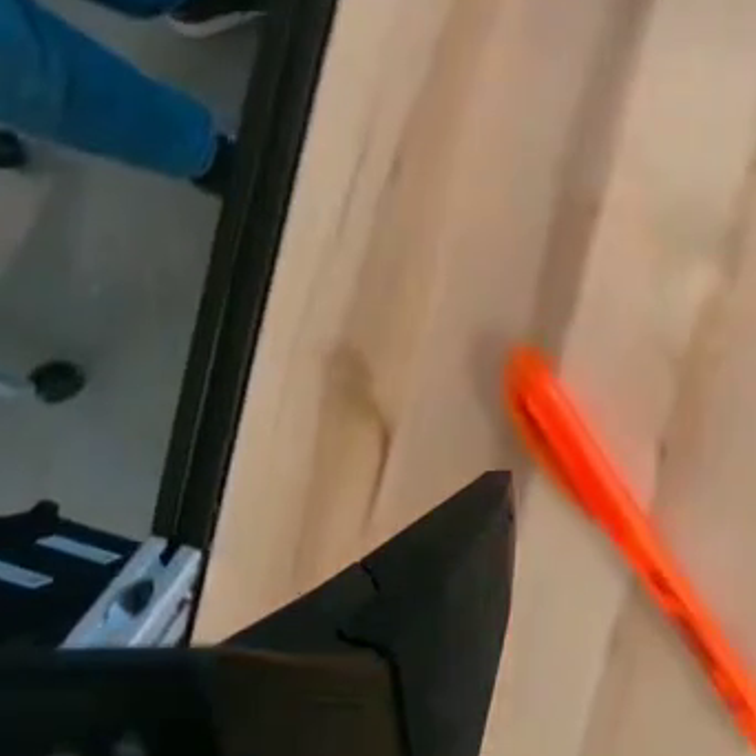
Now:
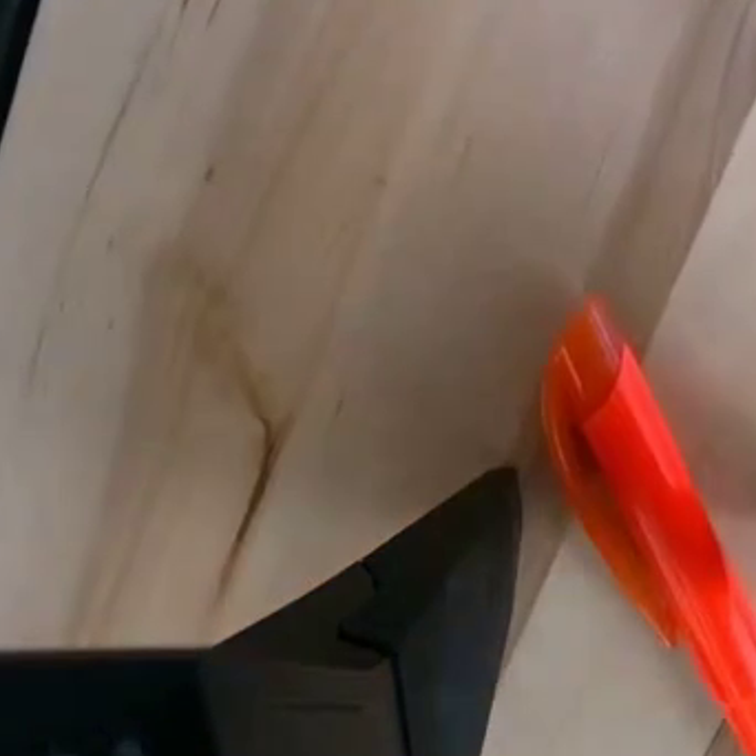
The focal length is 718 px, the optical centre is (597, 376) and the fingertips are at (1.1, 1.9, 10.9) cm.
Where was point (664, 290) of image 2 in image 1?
[571, 337]
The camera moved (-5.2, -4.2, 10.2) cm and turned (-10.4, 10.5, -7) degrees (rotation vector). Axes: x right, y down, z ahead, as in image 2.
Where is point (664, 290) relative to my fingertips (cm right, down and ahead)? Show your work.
Match in image 1: (571, 337)
Lens distortion: small
Without the rotation = (571, 337) rotated by (10.4, -10.5, 7) degrees = (448, 190)
Shift in x = 448 − 664 = -216 px
Pixels from centre = 448 − 597 = -149 px
Depth = (focal length × move right − pixels from centre × move ahead) / shift = (718 × (-5.2) − (-149) × 10.2) / (-216) = (-3733.6 − (-1519.8)) / (-216) = -2213.8 / (-216) = 10.2 cm
Right of the camera = (x − centre x) × depth / focal length = (664 − 597) × 10.2 / 718 = 1.0 cm
Down from the camera = (y − centre y) × depth / focal length = (290 − 376) × 10.2 / 718 = -1.2 cm
Offset = (right, down, depth) − fingertips = (1.0, -1.2, 10.2) − (1.1, 1.9, 10.9) = (-0.1, -3.1, -0.7) cm
Is that point where the fingertips would close? no
